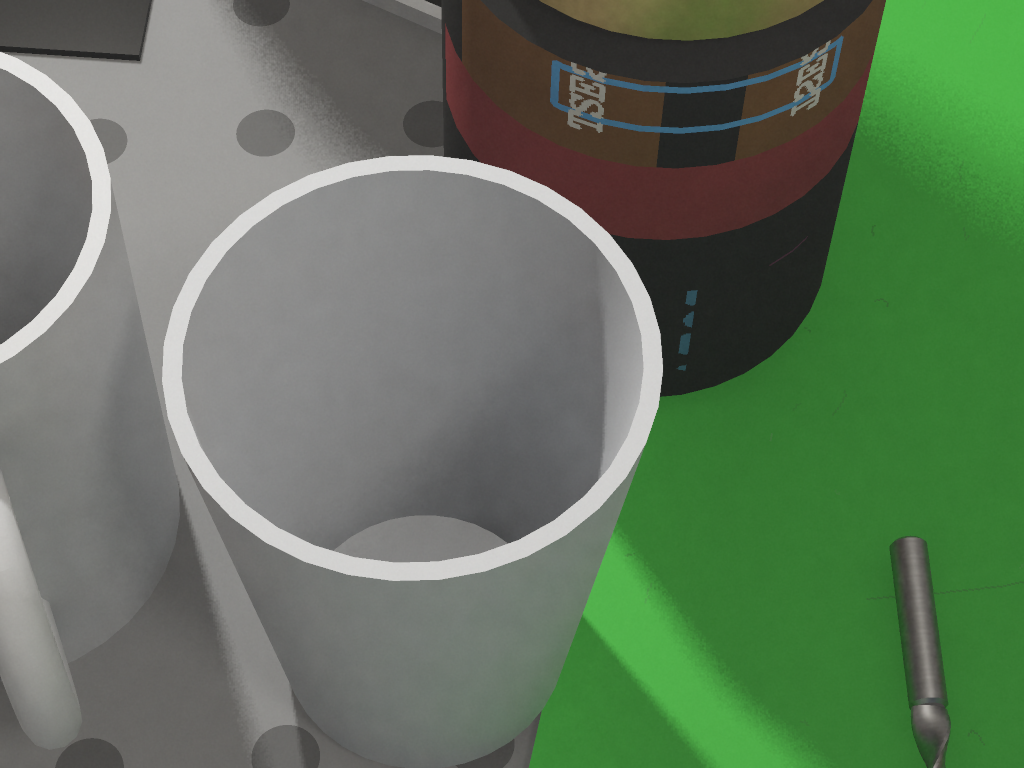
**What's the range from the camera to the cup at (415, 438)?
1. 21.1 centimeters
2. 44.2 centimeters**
2. 44.2 centimeters

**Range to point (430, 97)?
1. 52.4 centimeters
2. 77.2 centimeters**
1. 52.4 centimeters

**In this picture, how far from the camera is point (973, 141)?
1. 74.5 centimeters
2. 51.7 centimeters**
2. 51.7 centimeters

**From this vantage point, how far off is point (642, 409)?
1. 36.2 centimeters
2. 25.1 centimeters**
1. 36.2 centimeters

